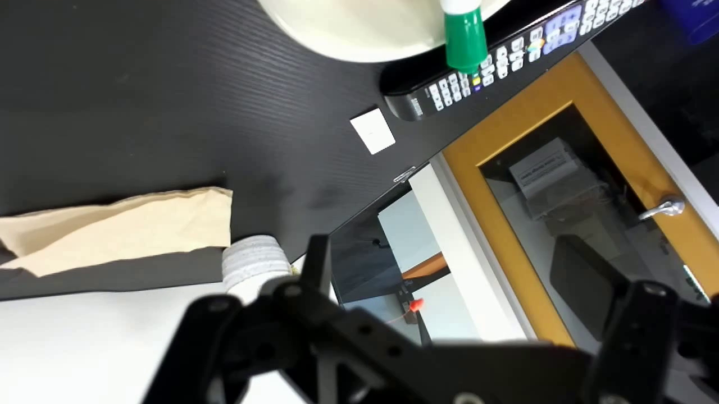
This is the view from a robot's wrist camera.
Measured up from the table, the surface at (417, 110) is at 0.018m.
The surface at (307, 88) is 0.000m above the table.
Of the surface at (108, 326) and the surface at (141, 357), the surface at (141, 357) is higher.
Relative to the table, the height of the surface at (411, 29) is 0.050m.
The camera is 0.177m above the table.
